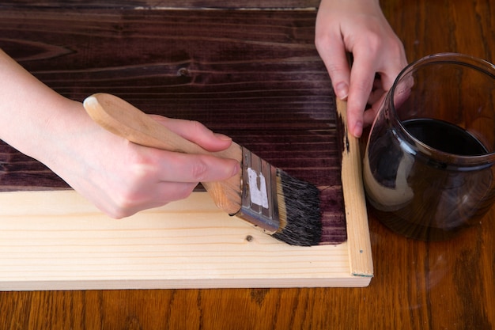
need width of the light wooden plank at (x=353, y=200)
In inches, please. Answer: 0.7 inches
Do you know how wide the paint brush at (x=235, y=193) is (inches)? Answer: 1.9 inches
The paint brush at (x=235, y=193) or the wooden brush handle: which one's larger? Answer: the paint brush
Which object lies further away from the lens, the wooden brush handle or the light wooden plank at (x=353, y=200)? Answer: the light wooden plank
